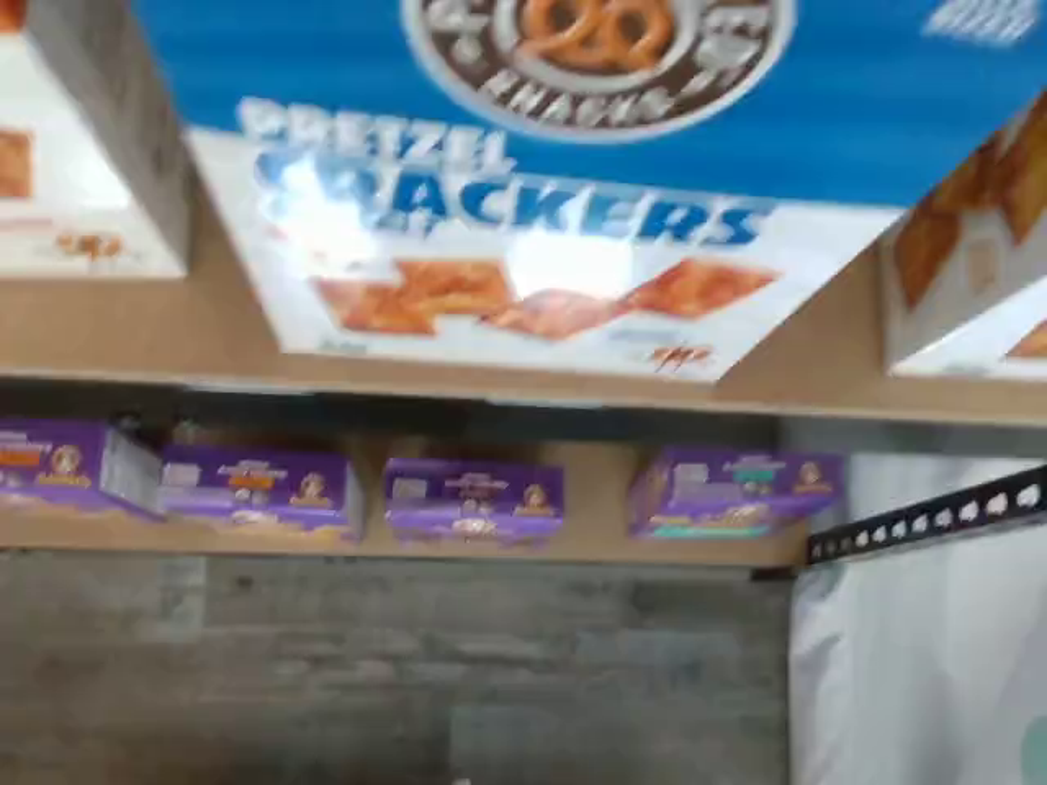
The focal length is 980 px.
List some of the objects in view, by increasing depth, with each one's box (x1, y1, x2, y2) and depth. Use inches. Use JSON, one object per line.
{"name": "blue pretzel cracker box", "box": [136, 0, 1047, 381], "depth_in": 7.5}
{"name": "white cracker box", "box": [0, 0, 191, 278], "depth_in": 10.1}
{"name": "black perforated metal strip", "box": [807, 466, 1047, 564], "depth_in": 25.1}
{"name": "purple snack box", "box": [0, 419, 160, 520], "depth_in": 29.5}
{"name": "purple snack box", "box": [160, 445, 363, 540], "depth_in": 29.8}
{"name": "purple snack box", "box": [384, 458, 564, 545], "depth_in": 30.3}
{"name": "purple snack box", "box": [630, 448, 843, 538], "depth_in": 31.1}
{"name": "white plastic sheet", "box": [790, 456, 1047, 785], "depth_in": 38.3}

